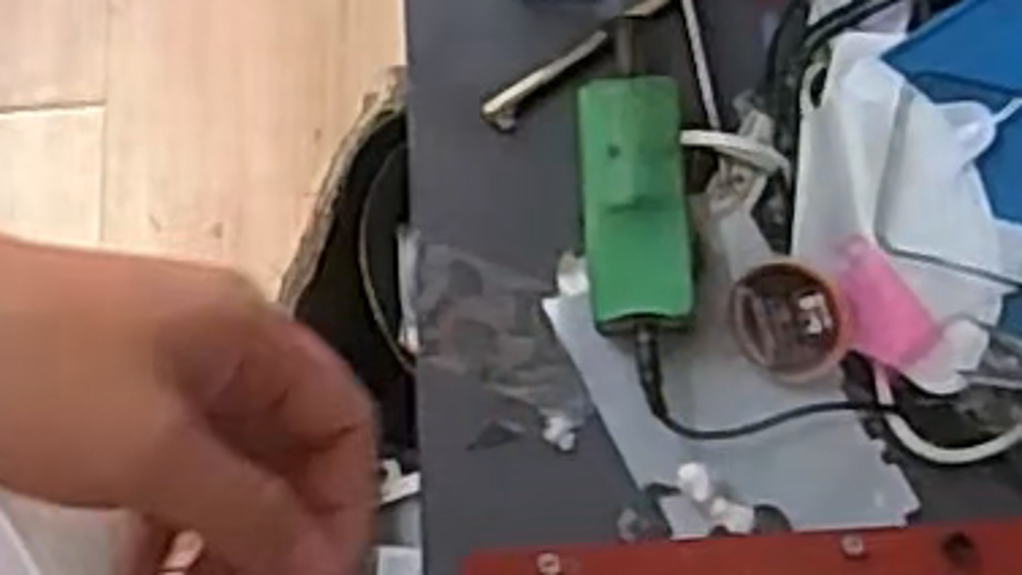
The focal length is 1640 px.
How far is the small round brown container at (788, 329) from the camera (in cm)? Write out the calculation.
Edge pixels: (789, 260), (789, 383)
Actual size ~ 4.7 cm
Size in pixels = 383 - 260 = 123 px
Depth = focal length * actual size / size in pixels = 1640 * 4.7 / 123 = 62.7 cm
